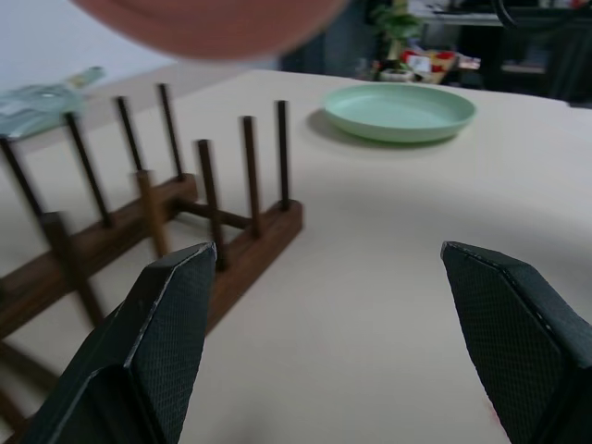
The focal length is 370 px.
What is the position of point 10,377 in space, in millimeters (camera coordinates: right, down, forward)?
(-141, 77, 178)

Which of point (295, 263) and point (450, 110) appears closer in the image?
point (295, 263)

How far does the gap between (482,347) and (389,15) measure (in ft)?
4.209

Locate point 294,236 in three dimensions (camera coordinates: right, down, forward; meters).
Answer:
(-0.001, 0.010, 0.276)

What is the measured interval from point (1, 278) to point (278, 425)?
0.618ft

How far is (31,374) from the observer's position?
6.98 inches

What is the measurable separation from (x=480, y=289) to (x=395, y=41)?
138.4 cm

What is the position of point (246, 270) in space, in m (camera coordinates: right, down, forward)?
(-0.031, 0.030, 0.231)

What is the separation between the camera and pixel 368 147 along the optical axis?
41.5cm

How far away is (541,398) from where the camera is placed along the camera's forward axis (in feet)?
0.207

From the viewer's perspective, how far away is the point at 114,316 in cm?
6.6

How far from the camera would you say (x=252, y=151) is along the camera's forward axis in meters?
0.220

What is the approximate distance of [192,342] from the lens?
0.272 feet

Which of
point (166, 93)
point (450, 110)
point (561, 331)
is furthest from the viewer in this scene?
point (450, 110)

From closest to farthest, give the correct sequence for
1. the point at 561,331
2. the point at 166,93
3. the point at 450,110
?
the point at 561,331 < the point at 166,93 < the point at 450,110

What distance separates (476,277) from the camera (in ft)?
0.282

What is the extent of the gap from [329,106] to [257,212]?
1.038 feet

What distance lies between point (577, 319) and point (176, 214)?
0.939 ft

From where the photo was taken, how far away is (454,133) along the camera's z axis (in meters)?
0.425

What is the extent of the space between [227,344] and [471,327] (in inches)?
5.44

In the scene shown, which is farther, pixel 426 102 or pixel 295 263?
pixel 426 102

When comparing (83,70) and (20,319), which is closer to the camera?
(20,319)

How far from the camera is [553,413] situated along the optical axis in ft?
0.200
